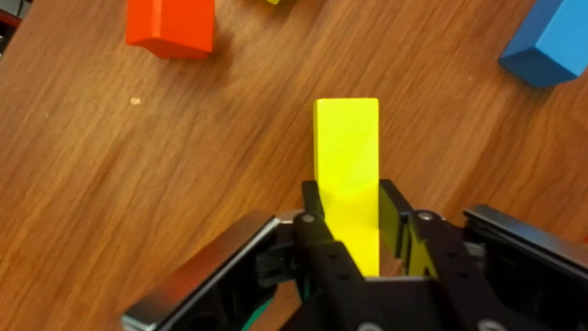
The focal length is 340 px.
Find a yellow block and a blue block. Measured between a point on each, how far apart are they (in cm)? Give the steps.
Yellow block: at (346, 116), depth ~ 15.6 cm
Blue block: at (544, 56), depth ~ 16.5 cm
Offset across the image ~ 10.3 cm
Depth offset = 16.5 - 15.6 = 0.9 cm
Distance = sqrt(offset across the image**2 + depth offset**2) = sqrt(10.3**2 + 0.9**2) = 10.3 cm
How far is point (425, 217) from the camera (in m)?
0.127
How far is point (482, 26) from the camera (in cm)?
18.8
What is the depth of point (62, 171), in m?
0.182
